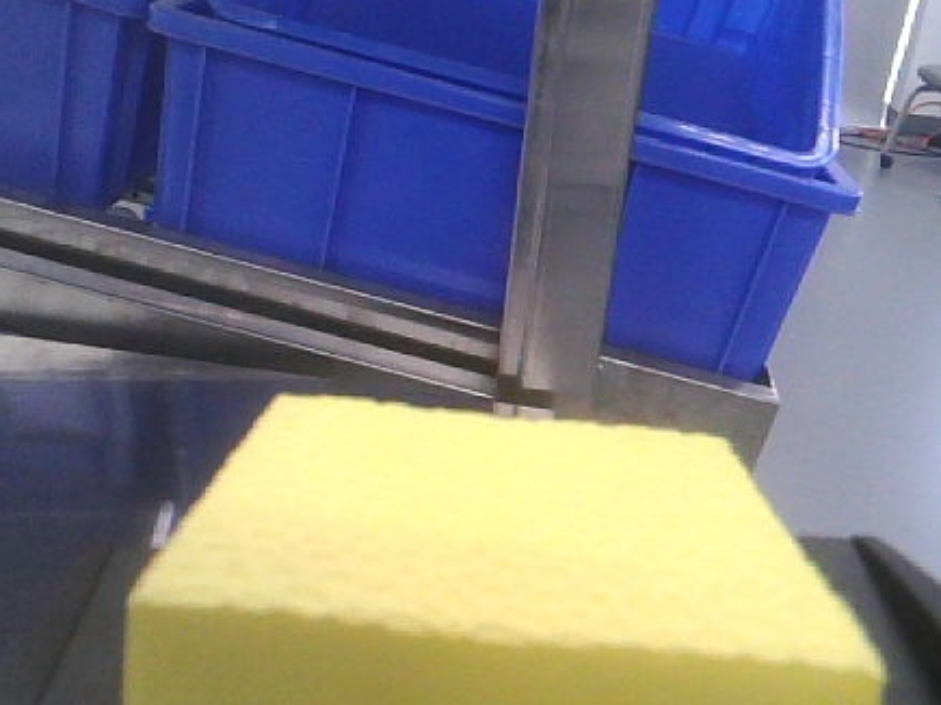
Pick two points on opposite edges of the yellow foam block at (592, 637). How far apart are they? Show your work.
Real size ≈ 5.2 cm
Edges: (128, 637), (862, 637)
Apparent size = 862 - 128 = 734 px
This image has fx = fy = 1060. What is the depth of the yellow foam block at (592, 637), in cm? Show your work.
Distance = focal length × real size / apparent size = 1060 × 5.2 / 734 = 7.5 cm
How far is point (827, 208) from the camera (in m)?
0.681
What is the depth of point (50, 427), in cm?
58.9
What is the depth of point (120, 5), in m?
0.694
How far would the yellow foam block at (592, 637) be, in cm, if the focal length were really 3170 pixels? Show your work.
Distance = focal length × real size / apparent size = 3170 × 5.2 / 734 = 22.5 cm
